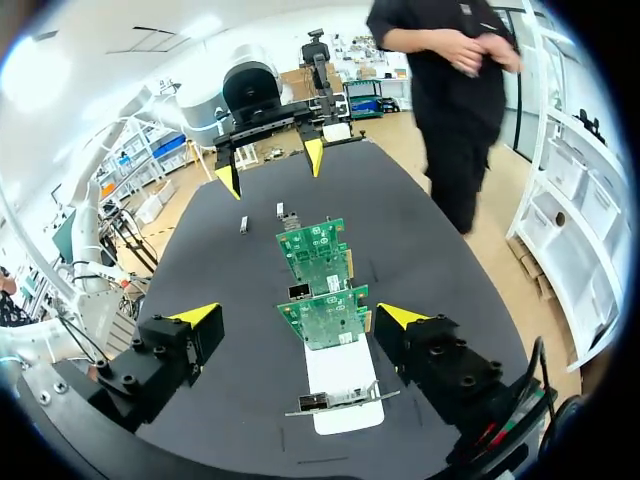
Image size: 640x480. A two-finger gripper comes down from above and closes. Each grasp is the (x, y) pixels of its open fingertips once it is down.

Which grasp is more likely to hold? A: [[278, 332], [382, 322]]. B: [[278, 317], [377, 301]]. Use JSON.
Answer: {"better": "B", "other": "slips"}

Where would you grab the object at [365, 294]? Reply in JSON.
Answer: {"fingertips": [[276, 315], [379, 300]]}

